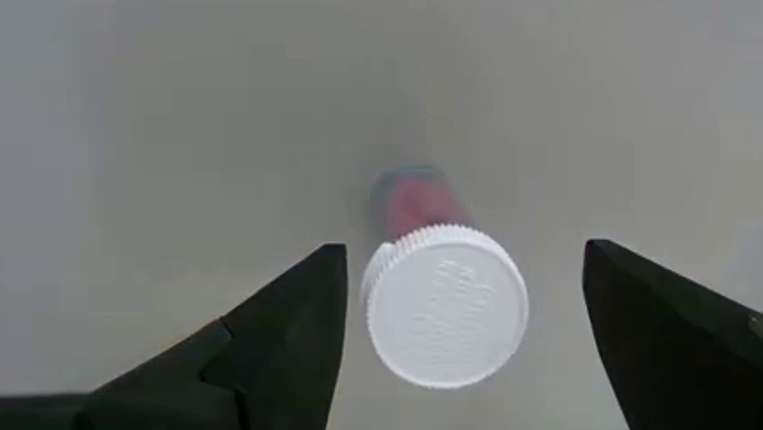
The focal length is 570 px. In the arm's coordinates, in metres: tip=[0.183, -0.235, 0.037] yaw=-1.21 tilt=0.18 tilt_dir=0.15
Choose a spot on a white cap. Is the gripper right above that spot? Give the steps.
White cap: at (444, 307)
Spot straight below the gripper: (478, 269)
Offset right in the image: about -0.008 m
Offset up in the image: about -0.001 m
Image right, in the arm's axes = (cos(yaw), sin(yaw)) = (cos(-1.21), sin(-1.21)) = (0.353, -0.936)
Image up, in the arm's axes = (-sin(yaw), cos(yaw)) = (0.936, 0.353)
Move = offset right * image right + offset up * image up = -0.008 * (0.353, -0.936) + (-0.001) * (0.936, 0.353) = (-0.004, 0.007) m
Goal = tip + move = (0.183, -0.235) + (-0.004, 0.007) = (0.179, -0.228) m
Distance to move = sqrt((-0.004)^2 + 0.007^2) = 0.008 m
Lined up (within 0.02 m)? 0.008 < 0.02, so yes
